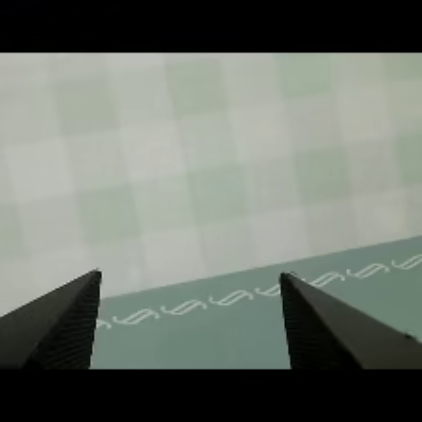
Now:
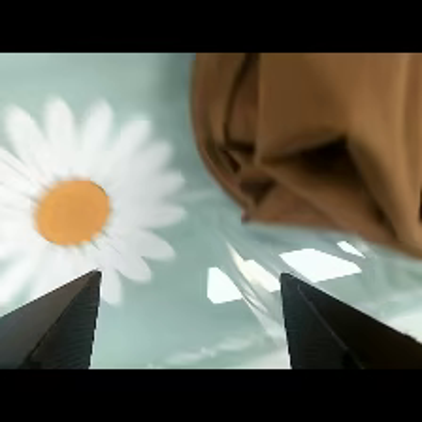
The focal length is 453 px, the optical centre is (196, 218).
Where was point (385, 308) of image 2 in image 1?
out of view
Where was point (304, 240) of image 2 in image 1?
out of view
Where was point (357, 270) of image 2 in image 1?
out of view
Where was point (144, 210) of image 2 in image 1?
out of view
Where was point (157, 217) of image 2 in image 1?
out of view
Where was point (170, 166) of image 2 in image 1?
out of view
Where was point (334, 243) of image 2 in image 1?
out of view
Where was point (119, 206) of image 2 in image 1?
out of view
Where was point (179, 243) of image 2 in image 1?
out of view
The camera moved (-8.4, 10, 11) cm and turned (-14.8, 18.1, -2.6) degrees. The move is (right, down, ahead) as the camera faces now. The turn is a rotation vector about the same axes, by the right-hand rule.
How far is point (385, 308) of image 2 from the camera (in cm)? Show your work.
Same point in image 1: out of view, so can't triangulate
Depth ≈ 34.6 cm
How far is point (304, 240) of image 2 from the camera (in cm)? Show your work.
Same point in image 1: out of view, so can't triangulate
Depth ≈ 29.5 cm
